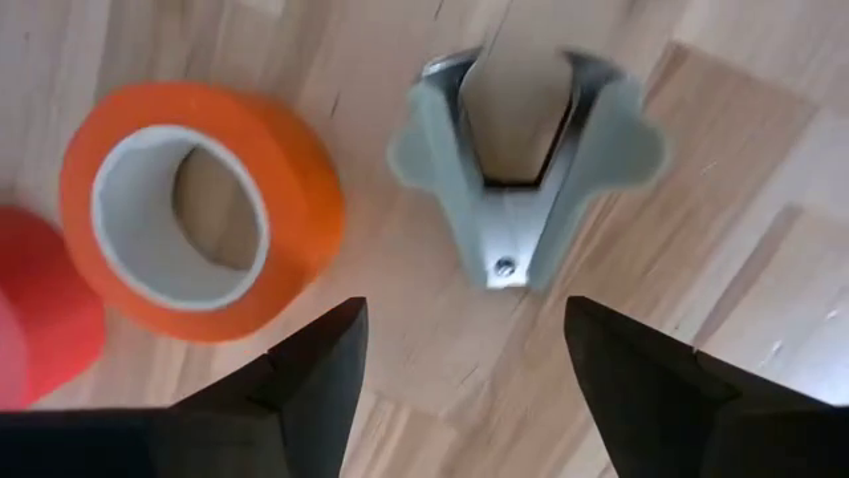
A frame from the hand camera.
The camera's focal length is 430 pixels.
(1) What lateral and vertical jog brings the TCP onto the line toward the orange tape roll at <204, 303>?
Solution: Left by 0.065 m, up by 0.006 m.
(2) Give the depth of the orange tape roll at <204, 303> relative to the camera.
Solution: 0.103 m.
